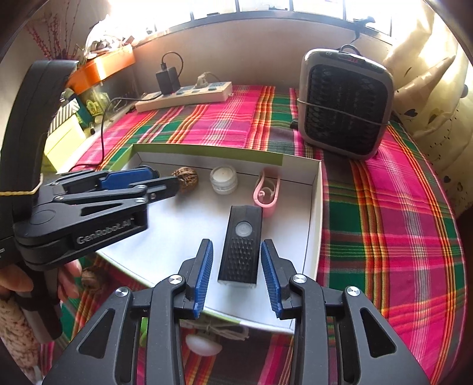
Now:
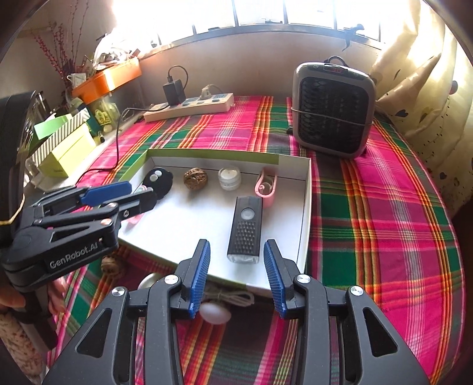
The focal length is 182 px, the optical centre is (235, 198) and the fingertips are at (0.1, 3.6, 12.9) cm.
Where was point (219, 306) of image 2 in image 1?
[207, 339]
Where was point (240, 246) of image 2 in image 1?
[234, 271]
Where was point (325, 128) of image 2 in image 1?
[335, 125]
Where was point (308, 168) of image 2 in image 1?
[317, 172]
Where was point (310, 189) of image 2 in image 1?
[320, 197]
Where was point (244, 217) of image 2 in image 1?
[239, 234]
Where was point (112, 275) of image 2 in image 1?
[93, 291]
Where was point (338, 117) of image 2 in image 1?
[351, 113]
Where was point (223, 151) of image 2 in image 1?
[217, 147]
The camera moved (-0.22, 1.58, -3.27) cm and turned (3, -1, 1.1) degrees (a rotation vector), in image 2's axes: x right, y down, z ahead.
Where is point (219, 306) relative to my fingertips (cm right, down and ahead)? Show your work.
Same point in image 1: (207, 339)
Lens distortion: too large to triangulate
Depth ≈ 11.8 cm
Right of the camera ≈ -1.2 cm
Down from the camera ≈ 8.0 cm
From the fingertips = (right, down, depth) − fingertips = (-1.2, 8.0, 11.8) − (0.1, 3.6, 12.9) = (-1.3, 4.4, -1.1) cm
Between the fingers? no
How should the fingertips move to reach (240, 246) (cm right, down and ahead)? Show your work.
Same point in image 1: (234, 271)
Lens distortion: small
Without the rotation = (234, 271) rotated by (-3, 1, -1.1) degrees = (239, 282)
Disparity in y = 282 − 246 = 36 px
Pixels from centre = 282 − 198 = 84 px
Depth = (focal length × move down − pixels from centre × move ahead) ÷ disparity = (182 × 1.58 − 84 × (-3.27)) ÷ 36 = (287.56 − (-274.68)) ÷ 36 = 562.24 ÷ 36 = 15.6 cm
Right of the camera = (x − centre x) × depth ÷ focal length = (240 − 235) × 15.6 ÷ 182 = 0.4 cm
Down from the camera = (y − centre y) × depth ÷ focal length = (246 − 198) × 15.6 ÷ 182 = 4.1 cm
From the fingertips = (right, down, depth) − fingertips = (0.4, 4.1, 15.6) − (0.1, 3.6, 12.9) = (0.3, 0.5, 2.7) cm
Between the fingers? no
